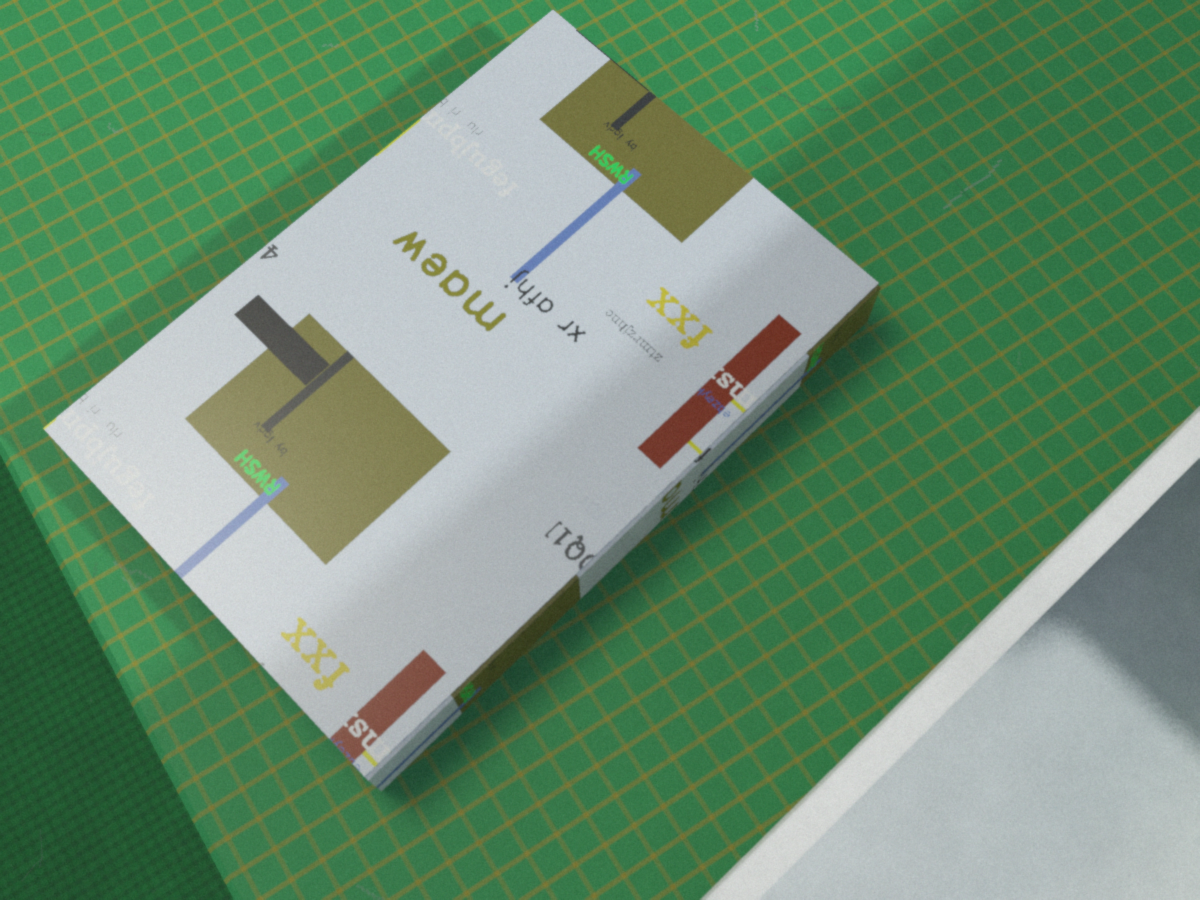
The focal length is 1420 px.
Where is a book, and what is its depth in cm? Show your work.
Location: (464, 388)
Opposite edges: (211, 610), (715, 146)
Size in the image = √((715 - 211)² + (610 - 146)²) = 685 px
Physical size ≈ 17.8 cm
Distance from the camera = focal length · physical size / size in the image = 1420 · 17.8 / 685 = 36.9 cm
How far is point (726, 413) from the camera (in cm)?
35.7
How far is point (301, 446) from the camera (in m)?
0.354
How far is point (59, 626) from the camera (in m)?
1.282
